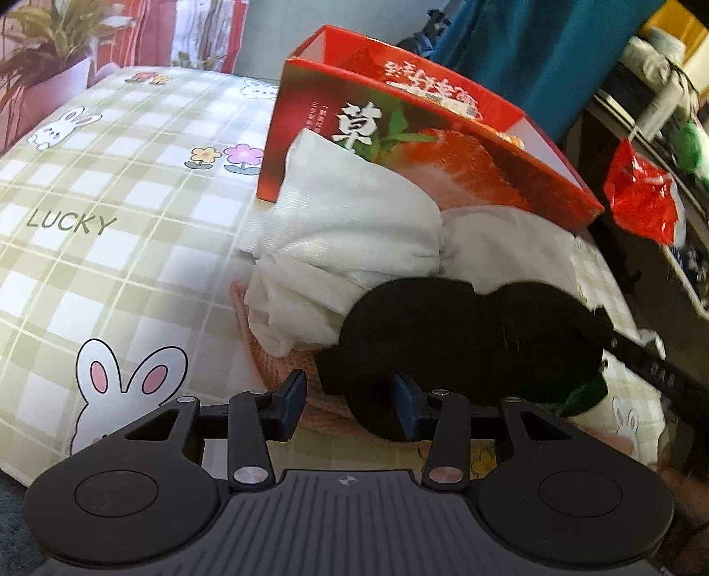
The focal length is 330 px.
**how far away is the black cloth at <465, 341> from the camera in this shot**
Its depth is about 16.6 cm.

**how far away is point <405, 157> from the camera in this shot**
Its depth is about 22.7 cm.

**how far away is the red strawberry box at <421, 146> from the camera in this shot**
Its depth is about 21.9 cm.

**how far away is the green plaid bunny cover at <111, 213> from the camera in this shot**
Its depth is about 20.9 cm.

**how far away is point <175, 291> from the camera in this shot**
Its depth is about 19.7 cm.

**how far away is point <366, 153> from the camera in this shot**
Its depth is about 22.6 cm.

